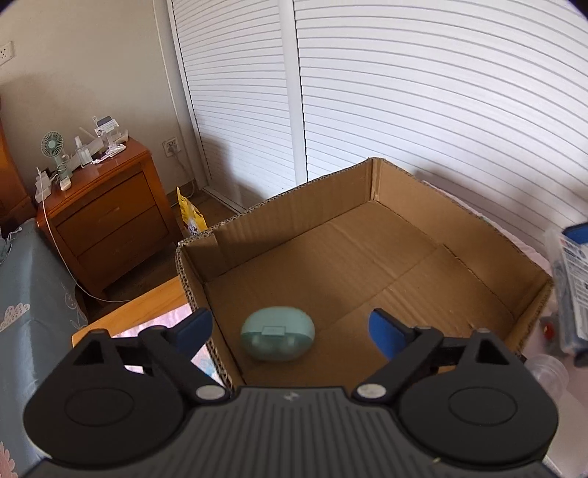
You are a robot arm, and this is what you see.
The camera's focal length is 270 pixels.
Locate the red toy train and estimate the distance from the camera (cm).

I can't find the red toy train in this picture.

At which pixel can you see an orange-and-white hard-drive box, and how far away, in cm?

The camera can't see the orange-and-white hard-drive box from here.

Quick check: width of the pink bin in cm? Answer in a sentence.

I can't see the pink bin here.

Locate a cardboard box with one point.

(456,206)

